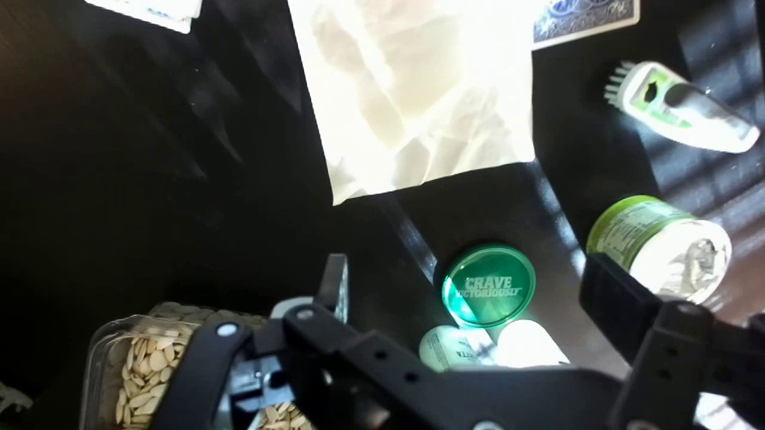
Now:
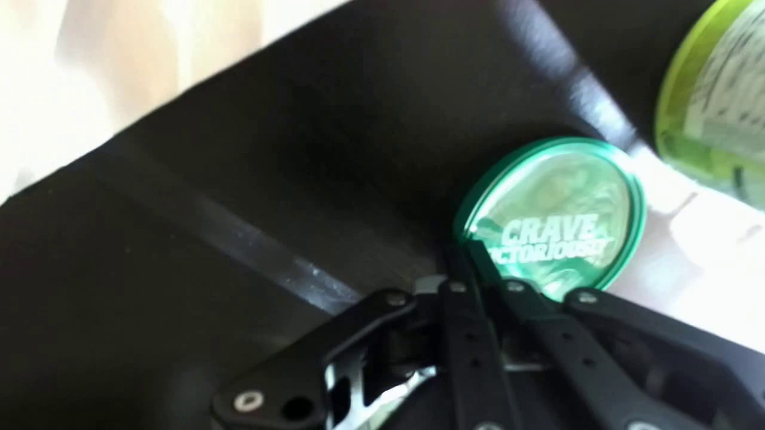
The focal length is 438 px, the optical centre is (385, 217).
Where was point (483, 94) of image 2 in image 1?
[523, 208]
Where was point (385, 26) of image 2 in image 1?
[495, 175]
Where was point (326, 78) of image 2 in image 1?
[468, 187]
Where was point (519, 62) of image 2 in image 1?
[540, 200]
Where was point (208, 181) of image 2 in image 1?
[408, 212]
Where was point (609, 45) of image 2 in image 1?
[576, 203]
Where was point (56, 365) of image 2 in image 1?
[307, 273]
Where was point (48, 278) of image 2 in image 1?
[329, 233]
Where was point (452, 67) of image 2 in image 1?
[514, 195]
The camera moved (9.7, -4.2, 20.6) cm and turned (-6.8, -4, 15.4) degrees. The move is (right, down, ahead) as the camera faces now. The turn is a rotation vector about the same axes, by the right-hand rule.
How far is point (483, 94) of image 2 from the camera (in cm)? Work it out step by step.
Match in image 1: (523, 208)
Lens distortion: small
Corrected for the turn = (523, 208) rotated by (6.8, 4, -15.4) degrees = (545, 113)
Disparity in x = 545 - 483 = 62 px
Pixels from centre = 545 - 385 = 160 px
Depth = (focal length · move right - pixels from centre · move ahead) / disparity = (438 · 9.7 - 160 · 20.6) / 62 = (4248.6 - 3296) / 62 = 952.6 / 62 = 15.4 cm
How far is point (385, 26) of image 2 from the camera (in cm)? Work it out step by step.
Match in image 1: (495, 175)
Lens distortion: small
Corrected for the turn = (495, 175) rotated by (6.8, 4, -15.4) degrees = (508, 88)
Disparity in x = 508 - 385 = 123 px
Pixels from centre = 508 - 385 = 123 px
Depth = (focal length · move right - pixels from centre · move ahead) / disparity = (438 · 9.7 - 123 · 20.6) / 123 = (4248.6 - 2533.8) / 123 = 1714.8 / 123 = 13.9 cm
